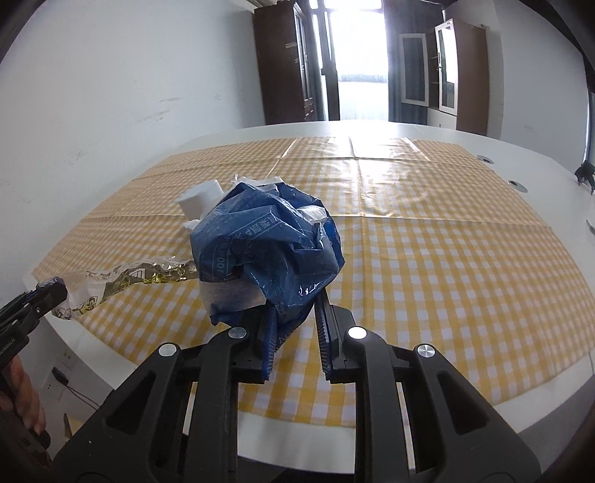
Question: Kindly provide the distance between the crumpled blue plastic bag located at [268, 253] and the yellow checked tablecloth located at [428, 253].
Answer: 22 cm

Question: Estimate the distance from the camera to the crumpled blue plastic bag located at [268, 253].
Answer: 10 cm

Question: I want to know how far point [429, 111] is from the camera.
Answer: 229 cm

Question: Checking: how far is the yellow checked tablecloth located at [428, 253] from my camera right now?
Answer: 24 cm

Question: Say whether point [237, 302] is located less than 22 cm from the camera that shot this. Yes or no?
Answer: yes

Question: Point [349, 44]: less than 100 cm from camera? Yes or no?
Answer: no

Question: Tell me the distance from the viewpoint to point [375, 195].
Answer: 37 cm

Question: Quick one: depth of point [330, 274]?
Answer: 11 cm

